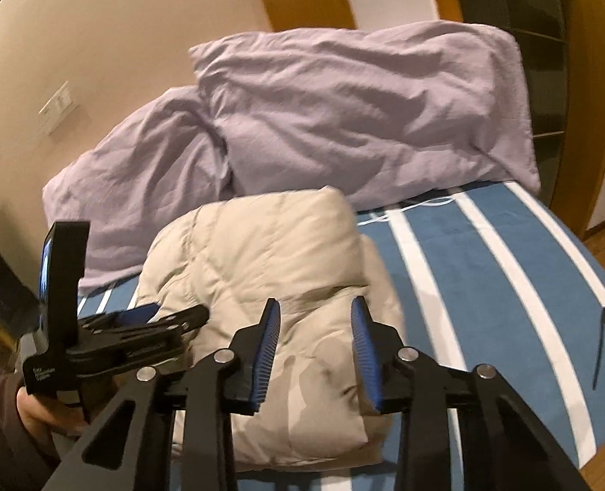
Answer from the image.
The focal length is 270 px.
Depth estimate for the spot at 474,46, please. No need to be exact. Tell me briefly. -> Depth: 9 inches.
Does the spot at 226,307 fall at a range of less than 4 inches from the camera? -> no
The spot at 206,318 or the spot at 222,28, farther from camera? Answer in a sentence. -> That's the spot at 222,28.
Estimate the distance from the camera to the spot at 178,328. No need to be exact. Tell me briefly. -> Somewhere near 6 inches.
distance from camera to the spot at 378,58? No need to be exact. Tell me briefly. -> 11 inches, roughly.
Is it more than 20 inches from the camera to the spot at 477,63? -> no
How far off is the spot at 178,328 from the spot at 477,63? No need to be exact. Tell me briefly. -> ~19 inches
